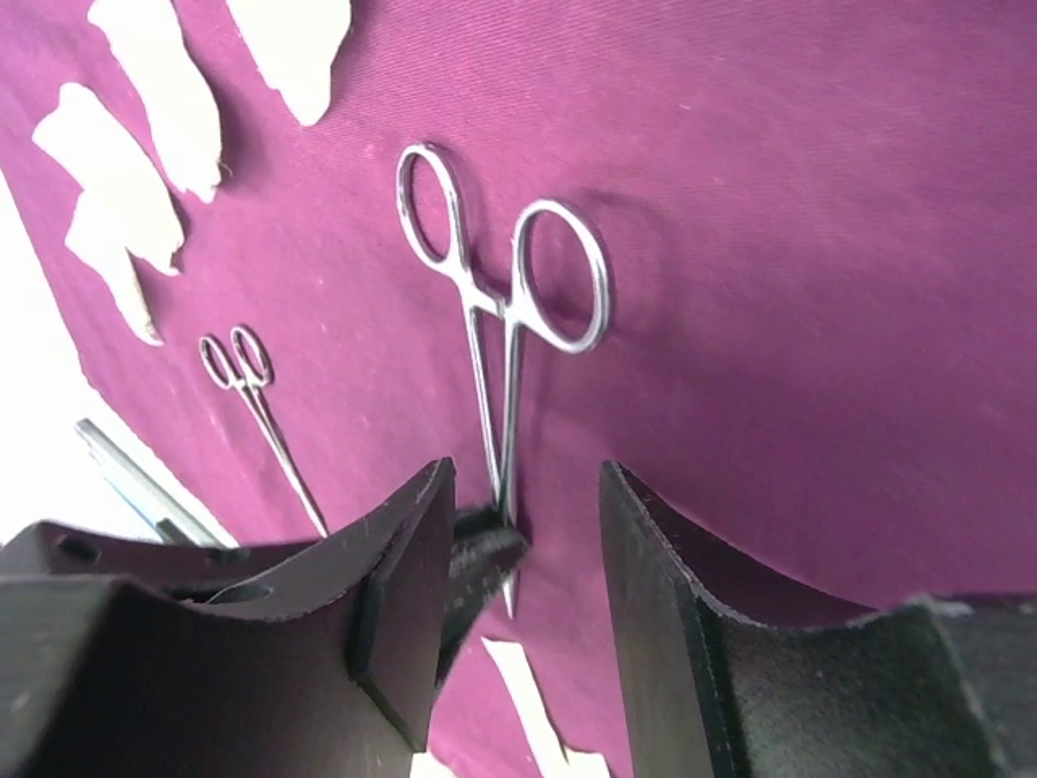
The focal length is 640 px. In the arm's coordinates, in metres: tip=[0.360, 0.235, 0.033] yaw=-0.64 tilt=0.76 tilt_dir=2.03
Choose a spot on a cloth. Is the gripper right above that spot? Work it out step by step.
Cloth: at (801, 177)
Spot straight below the gripper: (575, 439)
Gap right in the picture ≈ 0.043 m
Gap up in the picture ≈ 0.072 m
Picture right, in the arm's axes = (cos(yaw), sin(yaw)) = (cos(-0.64), sin(-0.64)) = (0.802, -0.597)
Picture up, in the arm's axes = (-sin(yaw), cos(yaw)) = (0.597, 0.802)
Move = gap right · picture right + gap up · picture up = 0.043 · (0.802, -0.597) + 0.072 · (0.597, 0.802) = (0.077, 0.032) m
Target = tip + move = (0.360, 0.235) + (0.077, 0.032) = (0.437, 0.267) m
Distance to move = √(0.077² + 0.032²) = 0.083 m
Lined up (within 0.02 m)? 0.083 ≥ 0.02, so no
